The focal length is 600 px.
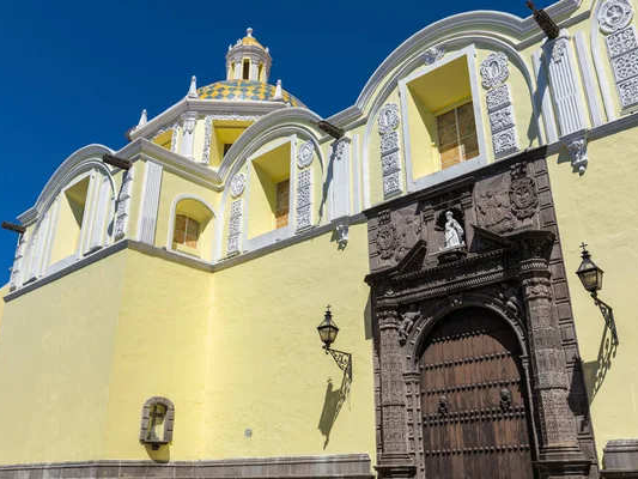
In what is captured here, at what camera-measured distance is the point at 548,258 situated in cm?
672

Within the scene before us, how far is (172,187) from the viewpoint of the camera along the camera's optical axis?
10662 mm

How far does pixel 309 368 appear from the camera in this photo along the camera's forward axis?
8631 millimetres

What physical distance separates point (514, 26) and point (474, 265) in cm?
328

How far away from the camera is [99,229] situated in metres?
10.6

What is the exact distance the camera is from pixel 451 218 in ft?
25.1

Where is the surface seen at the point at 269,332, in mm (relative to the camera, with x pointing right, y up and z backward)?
(-769, -1456, -9421)

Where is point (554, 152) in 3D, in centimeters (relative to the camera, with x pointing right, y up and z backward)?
(280, 103, -704)

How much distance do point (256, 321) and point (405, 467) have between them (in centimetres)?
362

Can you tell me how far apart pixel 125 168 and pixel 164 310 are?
262 cm

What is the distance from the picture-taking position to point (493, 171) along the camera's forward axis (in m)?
7.47

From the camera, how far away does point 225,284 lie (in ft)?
34.4

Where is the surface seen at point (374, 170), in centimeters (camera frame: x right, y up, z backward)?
(83, 104, -901)

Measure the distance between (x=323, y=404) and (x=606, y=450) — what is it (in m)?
3.73

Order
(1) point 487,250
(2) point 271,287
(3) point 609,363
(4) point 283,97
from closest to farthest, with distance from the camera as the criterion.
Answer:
(3) point 609,363
(1) point 487,250
(2) point 271,287
(4) point 283,97

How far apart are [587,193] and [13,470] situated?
9.49 metres

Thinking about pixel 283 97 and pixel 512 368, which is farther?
pixel 283 97

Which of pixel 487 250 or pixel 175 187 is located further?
pixel 175 187

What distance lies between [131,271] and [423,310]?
15.3ft

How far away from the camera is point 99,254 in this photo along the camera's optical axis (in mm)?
10000

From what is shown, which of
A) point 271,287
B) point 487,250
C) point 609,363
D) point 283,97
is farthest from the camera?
point 283,97

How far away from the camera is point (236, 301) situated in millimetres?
10140

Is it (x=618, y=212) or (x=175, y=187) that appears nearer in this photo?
(x=618, y=212)
